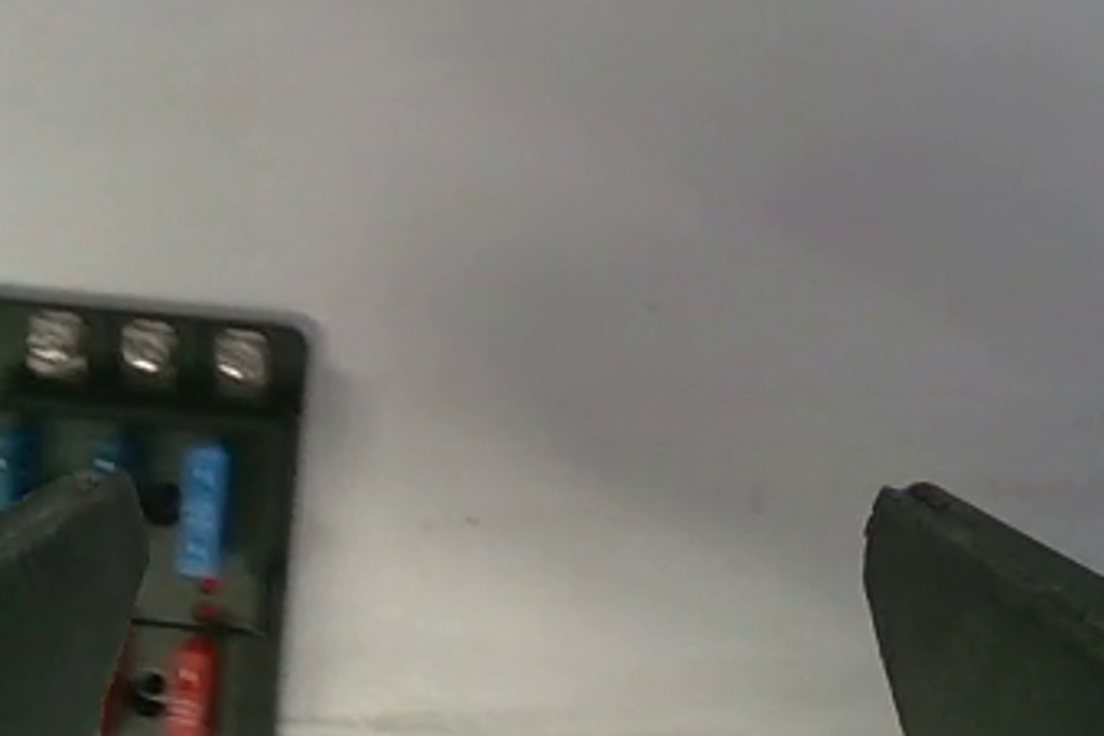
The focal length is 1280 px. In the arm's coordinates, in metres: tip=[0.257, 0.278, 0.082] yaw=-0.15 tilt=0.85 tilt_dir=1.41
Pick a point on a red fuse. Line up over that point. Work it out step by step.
Red fuse: at (197, 672)
Going straight down, the gripper lands at: (493, 450)
Error right in the image ~ -0.047 m
Error up in the image ~ -0.034 m
Image right, in the arm's axes = (cos(yaw), sin(yaw)) = (cos(-0.15), sin(-0.15)) = (0.989, -0.149)
Image up, in the arm's axes = (-sin(yaw), cos(yaw)) = (0.149, 0.989)
Move = error right * image right + error up * image up = -0.047 * (0.989, -0.149) + (-0.034) * (0.149, 0.989) = (-0.052, -0.027) m
Goal = tip + move = (0.257, 0.278) + (-0.052, -0.027) = (0.205, 0.251) m
Length of the move = sqrt((-0.052)**2 + (-0.027)**2) = 0.059 m
Lined up before the move (within 0.02 m)? 0.059 >= 0.02, so no
